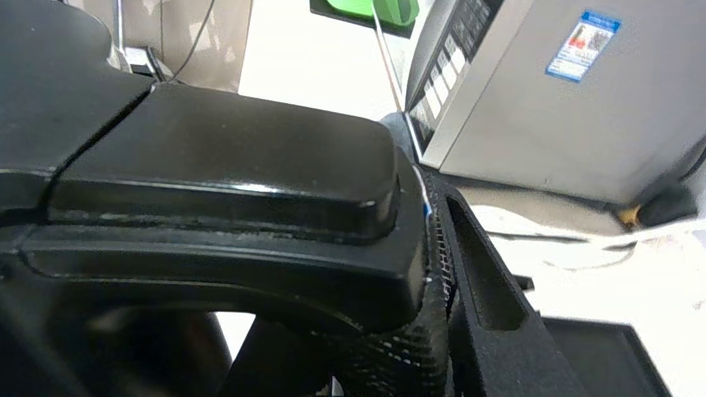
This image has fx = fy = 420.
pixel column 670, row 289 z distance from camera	540 mm
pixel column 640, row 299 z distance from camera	508 mm
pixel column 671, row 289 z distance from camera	541 mm
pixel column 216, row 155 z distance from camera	63 mm
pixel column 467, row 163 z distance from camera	523 mm
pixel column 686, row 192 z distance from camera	559 mm
